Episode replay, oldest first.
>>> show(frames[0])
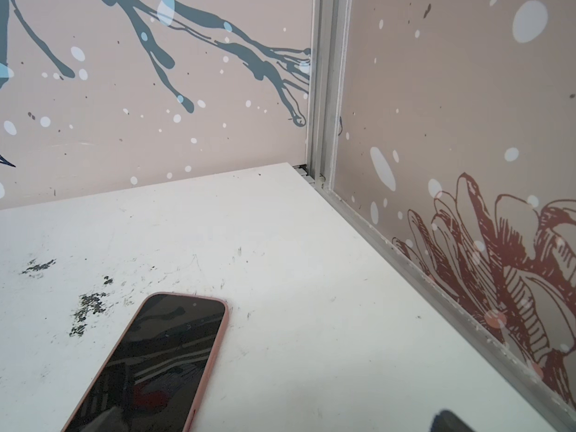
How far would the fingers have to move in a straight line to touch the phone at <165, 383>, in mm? roughly 142 mm
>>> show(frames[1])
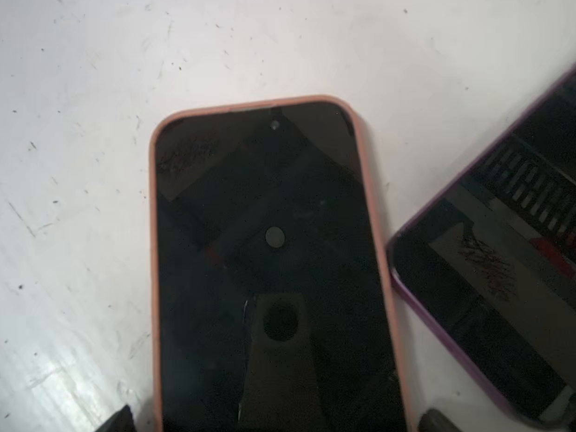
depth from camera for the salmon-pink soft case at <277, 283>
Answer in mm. roughly 99 mm
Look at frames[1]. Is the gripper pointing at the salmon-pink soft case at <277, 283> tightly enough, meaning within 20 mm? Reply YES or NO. NO
